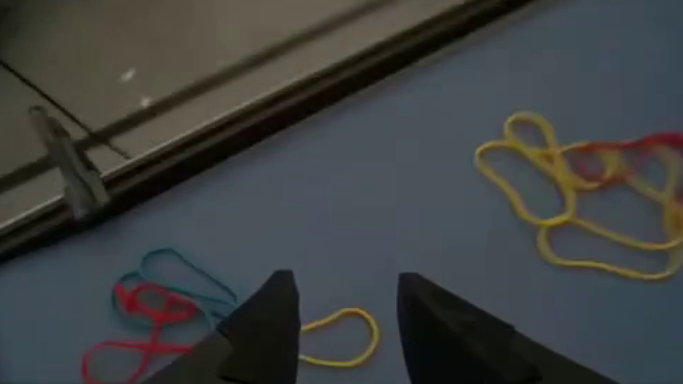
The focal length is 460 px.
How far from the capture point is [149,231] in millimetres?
280

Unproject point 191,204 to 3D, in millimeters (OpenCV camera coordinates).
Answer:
(-98, 8, 290)

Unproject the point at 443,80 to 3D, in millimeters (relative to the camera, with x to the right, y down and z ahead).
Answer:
(73, -80, 340)

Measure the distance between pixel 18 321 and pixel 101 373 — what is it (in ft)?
0.217

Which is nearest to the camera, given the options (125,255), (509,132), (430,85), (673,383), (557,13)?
(673,383)

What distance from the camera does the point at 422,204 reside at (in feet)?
0.931

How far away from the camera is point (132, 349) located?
0.783ft

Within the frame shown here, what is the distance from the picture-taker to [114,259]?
270 mm

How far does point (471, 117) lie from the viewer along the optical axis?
0.320 metres

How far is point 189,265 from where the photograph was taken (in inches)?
10.48

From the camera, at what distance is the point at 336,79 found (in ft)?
1.070

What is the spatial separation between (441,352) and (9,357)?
0.267 metres

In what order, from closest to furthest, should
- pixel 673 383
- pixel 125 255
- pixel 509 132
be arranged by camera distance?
1. pixel 673 383
2. pixel 125 255
3. pixel 509 132

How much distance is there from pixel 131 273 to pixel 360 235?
0.460ft

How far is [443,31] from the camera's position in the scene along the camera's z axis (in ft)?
1.154

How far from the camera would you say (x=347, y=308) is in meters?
0.248

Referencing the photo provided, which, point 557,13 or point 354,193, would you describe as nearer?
point 354,193

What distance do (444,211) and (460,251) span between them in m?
0.027

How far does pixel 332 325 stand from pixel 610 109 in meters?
0.237

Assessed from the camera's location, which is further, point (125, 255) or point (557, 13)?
point (557, 13)

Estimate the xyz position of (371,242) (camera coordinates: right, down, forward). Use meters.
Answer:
(0.018, 0.030, 0.271)

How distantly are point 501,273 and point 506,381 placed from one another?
0.684 feet

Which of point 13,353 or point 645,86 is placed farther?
point 645,86
